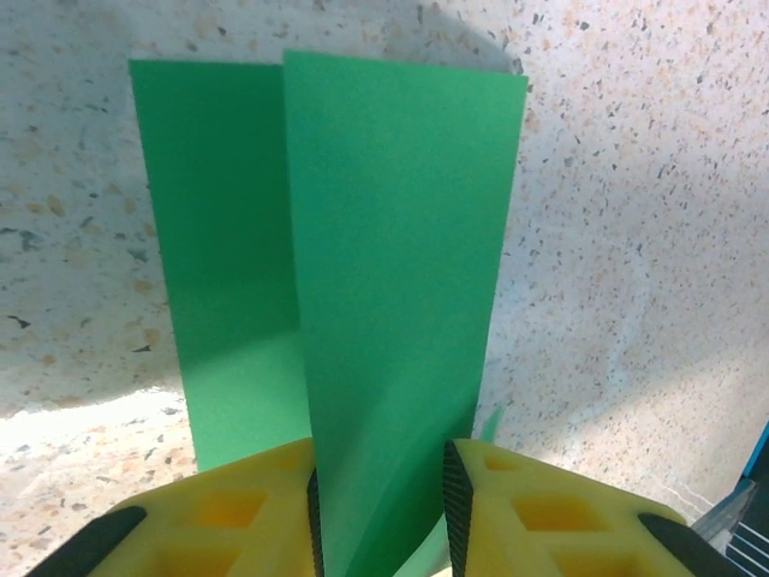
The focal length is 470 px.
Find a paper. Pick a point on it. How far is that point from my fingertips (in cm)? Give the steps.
Where the fingertips would meet: pixel (390, 459), depth ≈ 9.3 cm
Paper: pixel (212, 125), depth ≈ 8.9 cm
Ahead = object depth - fingertip depth = 8.9 - 9.3 = -0.4 cm
Right of the fingertips ≈ -3.4 cm
Down from the fingertips ≈ -6.5 cm
Total distance = sqrt(ahead^2 + right^2 + down^2) = sqrt((-0.4)^2 + (-3.4)^2 + (-6.5)^2) = 7.3 cm
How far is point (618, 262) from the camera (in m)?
0.19
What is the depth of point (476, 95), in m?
0.12
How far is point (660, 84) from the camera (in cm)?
16.7
